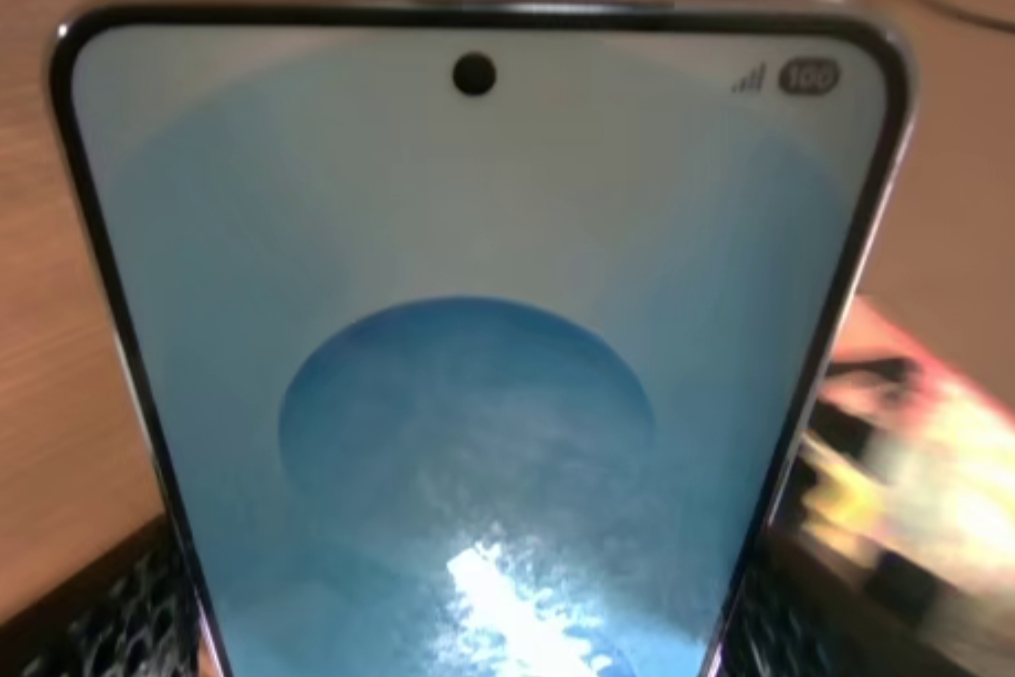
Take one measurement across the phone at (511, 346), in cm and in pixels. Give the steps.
Physical size ≈ 7.0 cm
Edges: (120, 346), (828, 346)
Size in the image = 828 - 120 = 708 px
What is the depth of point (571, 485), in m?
0.08
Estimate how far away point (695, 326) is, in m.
0.07
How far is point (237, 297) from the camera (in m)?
0.07
